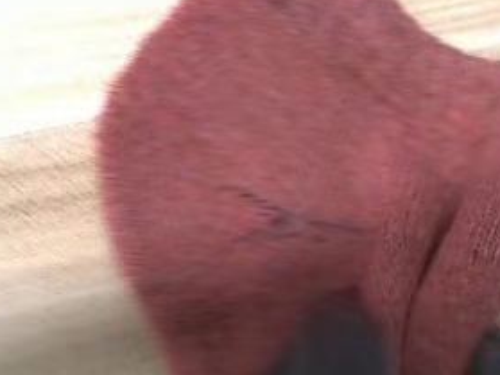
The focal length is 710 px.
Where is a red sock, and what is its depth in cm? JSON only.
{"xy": [303, 149], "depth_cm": 10.0}
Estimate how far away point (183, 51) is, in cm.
9.9
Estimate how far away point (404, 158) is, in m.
0.101
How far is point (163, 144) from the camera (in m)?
0.098
